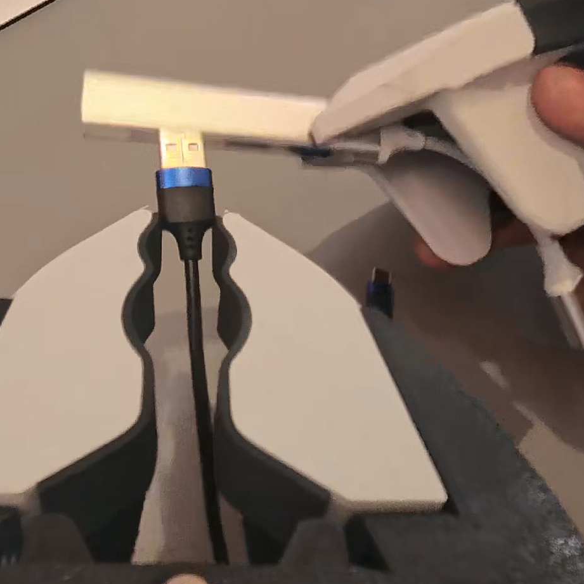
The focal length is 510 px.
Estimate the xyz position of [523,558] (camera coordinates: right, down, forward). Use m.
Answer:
(0.025, 0.030, 0.067)

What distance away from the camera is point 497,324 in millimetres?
234

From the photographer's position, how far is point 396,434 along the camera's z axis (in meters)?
0.08

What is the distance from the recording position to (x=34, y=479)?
61 millimetres

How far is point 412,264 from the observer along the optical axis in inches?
9.53

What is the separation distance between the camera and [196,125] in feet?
0.42

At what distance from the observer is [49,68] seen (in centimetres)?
27.1

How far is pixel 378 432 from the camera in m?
0.08

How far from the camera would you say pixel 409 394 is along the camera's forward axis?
84mm

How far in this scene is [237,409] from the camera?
2.97 inches
